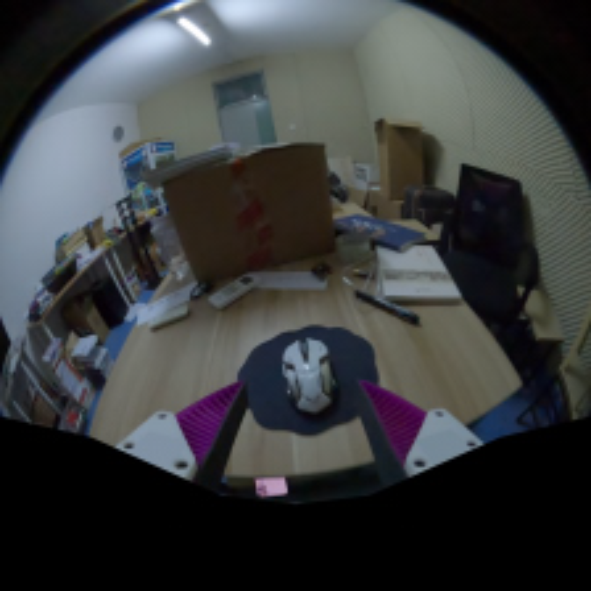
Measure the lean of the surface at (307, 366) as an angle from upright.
85 deg

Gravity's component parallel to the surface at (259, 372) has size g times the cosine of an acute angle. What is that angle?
89 deg

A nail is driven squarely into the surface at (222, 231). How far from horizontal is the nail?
0 deg

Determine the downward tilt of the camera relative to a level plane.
36 deg

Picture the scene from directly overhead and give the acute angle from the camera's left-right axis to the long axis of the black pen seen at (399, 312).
49 deg

